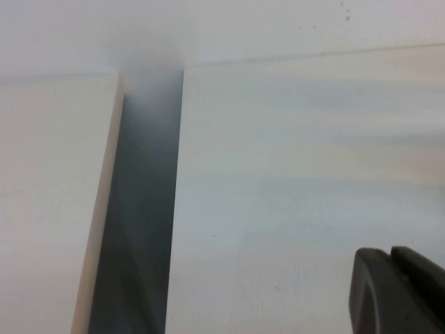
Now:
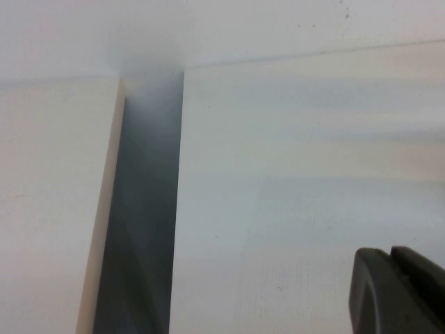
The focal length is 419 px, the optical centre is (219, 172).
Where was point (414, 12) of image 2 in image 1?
[414, 15]
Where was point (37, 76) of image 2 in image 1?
[36, 72]
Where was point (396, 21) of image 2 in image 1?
[397, 23]
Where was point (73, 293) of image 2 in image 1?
[68, 291]
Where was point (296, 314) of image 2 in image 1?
[293, 314]
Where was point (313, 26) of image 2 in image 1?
[314, 27]
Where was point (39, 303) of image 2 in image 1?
[34, 300]
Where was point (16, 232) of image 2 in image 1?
[12, 229]
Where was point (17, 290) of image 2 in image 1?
[12, 287]
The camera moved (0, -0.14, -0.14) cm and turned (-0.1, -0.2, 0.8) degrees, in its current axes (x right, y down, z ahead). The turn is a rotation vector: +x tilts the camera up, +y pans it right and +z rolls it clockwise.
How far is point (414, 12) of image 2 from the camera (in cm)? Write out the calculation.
In image 1: (414, 15)
Lens distortion: small
Corrected for the turn = (414, 15) rotated by (0.1, 0.2, -0.8) degrees = (414, 11)
Disparity in y = 11 - 12 = -1 px, too small to triangulate
Estimated depth ≈ 56.8 cm
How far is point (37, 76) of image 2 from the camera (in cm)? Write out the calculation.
In image 1: (36, 72)
Lens distortion: small
Corrected for the turn = (36, 72) rotated by (0.1, 0.2, -0.8) degrees = (36, 74)
Disparity in y = 74 - 76 = -2 px, too small to triangulate
Estimated depth ≈ 58.3 cm
